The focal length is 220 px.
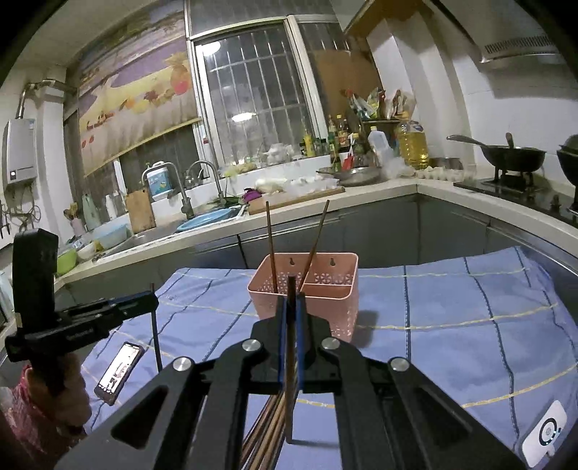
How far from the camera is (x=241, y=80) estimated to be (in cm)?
120.8

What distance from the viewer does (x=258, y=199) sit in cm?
102.9

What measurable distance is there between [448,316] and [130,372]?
615mm

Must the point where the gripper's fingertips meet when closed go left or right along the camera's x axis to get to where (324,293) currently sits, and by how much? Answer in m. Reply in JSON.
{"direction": "right", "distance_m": 0.050}

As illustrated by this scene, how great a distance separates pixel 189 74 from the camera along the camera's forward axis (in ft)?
3.29

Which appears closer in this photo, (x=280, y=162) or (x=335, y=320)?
(x=335, y=320)

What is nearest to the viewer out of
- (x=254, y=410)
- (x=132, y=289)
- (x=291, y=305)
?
(x=291, y=305)

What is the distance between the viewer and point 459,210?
587 mm

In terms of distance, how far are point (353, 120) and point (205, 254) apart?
3.486 feet

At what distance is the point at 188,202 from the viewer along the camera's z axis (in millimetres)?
1082

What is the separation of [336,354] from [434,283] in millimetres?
420

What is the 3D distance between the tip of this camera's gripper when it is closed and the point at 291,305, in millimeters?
13

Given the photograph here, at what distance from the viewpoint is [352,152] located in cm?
112.9

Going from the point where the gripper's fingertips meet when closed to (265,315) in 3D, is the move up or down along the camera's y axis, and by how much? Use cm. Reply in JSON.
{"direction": "down", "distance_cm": 7.7}

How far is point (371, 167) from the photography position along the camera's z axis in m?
0.96

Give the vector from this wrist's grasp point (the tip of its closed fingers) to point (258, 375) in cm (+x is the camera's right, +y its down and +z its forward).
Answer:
(-1.3, 1.0, -5.9)

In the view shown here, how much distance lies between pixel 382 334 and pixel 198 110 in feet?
4.80

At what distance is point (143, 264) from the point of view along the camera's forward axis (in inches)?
30.89

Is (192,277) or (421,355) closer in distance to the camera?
(421,355)

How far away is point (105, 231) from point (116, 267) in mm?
723

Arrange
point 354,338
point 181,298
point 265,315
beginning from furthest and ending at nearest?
point 181,298 → point 265,315 → point 354,338

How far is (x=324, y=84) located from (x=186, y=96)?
0.88 m

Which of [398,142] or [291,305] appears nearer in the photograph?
[291,305]

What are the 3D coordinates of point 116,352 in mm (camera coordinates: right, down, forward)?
(-411, 247, 358)

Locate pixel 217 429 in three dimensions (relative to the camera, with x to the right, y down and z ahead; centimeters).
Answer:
(-2.0, 4.9, 4.2)

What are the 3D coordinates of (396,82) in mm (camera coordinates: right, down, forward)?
(628, -981, 949)

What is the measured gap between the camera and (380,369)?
0.229ft
